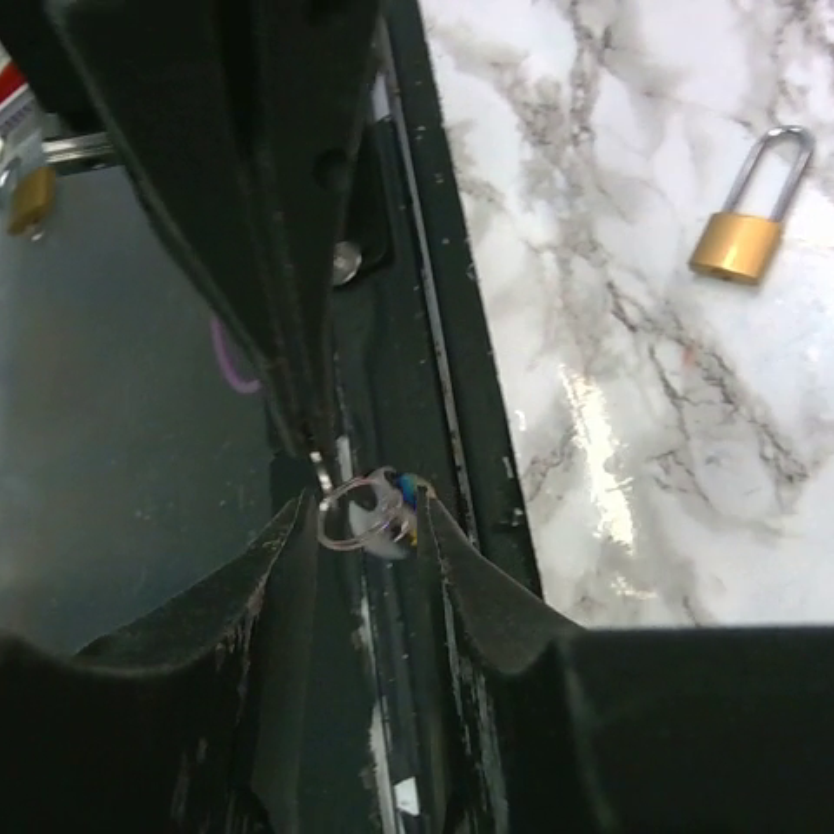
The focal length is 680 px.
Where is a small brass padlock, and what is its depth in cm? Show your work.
Pixel: (734, 251)
Opposite edges: (730, 189), (783, 216)
Apparent span = √((783 − 730)² + (216 − 189)²) = 59 px
Real span ≈ 2.6 cm
Depth = focal length × real span ÷ apparent span = 680 × 2.6 ÷ 59 = 30.0 cm
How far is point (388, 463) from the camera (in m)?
0.383
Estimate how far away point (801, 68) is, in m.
0.304
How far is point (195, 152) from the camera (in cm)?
11.7
